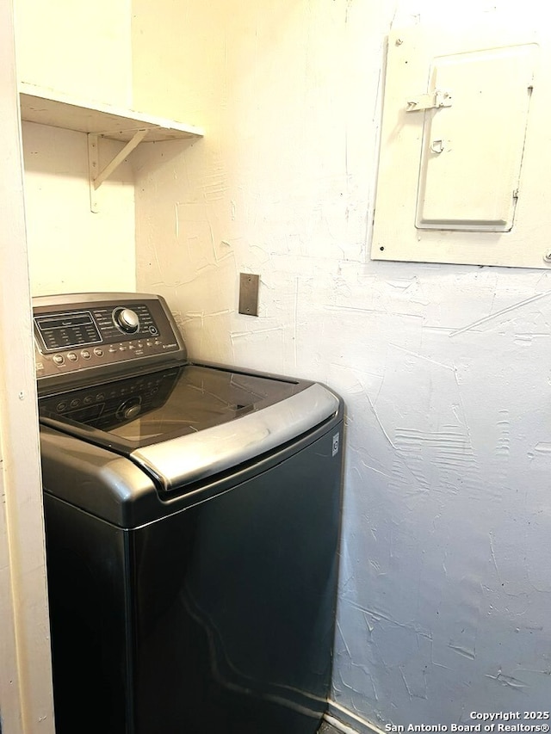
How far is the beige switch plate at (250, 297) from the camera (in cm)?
143.3
